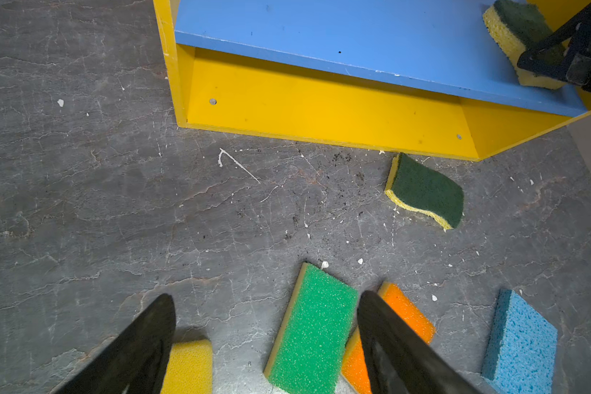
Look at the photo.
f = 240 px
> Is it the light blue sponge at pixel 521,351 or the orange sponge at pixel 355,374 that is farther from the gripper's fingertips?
the light blue sponge
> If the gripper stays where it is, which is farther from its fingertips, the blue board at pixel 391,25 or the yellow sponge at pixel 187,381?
the blue board
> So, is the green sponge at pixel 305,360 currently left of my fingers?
no
